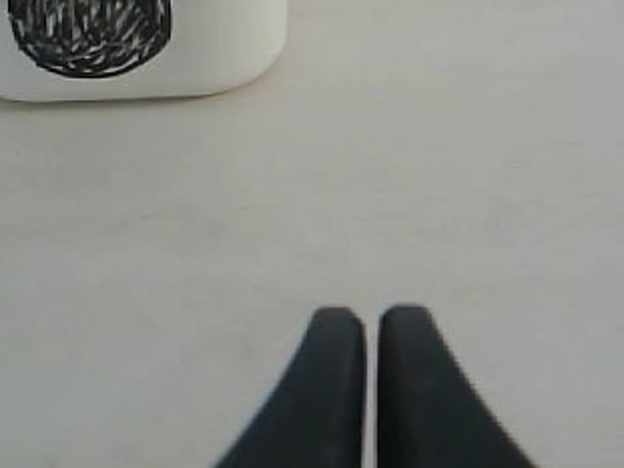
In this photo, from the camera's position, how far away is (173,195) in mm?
421

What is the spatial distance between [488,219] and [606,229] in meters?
0.05

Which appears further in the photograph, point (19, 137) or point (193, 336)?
point (19, 137)

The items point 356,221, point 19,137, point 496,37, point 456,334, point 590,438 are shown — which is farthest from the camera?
point 496,37

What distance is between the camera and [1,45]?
1.453 ft

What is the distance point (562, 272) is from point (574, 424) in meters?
0.07

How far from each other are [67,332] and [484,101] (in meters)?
0.22

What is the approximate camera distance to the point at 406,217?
0.41m

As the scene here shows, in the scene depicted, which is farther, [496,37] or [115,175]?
[496,37]

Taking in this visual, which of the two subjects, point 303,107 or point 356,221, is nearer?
point 356,221

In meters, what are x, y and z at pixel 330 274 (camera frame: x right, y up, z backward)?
(0.007, -0.015, -0.385)

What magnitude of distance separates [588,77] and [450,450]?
1.405 feet

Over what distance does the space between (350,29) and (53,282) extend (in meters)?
0.22

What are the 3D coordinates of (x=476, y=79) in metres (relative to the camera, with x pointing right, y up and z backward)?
(0.082, 0.076, -0.483)

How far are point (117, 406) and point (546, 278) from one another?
0.535ft

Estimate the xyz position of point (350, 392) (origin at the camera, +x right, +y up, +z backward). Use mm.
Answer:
(4, -15, -97)

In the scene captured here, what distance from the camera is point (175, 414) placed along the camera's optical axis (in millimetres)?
339

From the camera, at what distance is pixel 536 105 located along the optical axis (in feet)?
1.53

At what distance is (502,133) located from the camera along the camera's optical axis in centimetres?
44.9

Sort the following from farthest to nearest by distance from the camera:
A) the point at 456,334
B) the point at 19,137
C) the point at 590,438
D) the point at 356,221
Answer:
the point at 19,137 > the point at 356,221 > the point at 456,334 > the point at 590,438

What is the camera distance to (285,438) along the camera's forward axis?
8.8cm

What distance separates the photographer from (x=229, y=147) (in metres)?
0.45

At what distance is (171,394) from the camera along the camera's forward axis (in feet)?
1.13
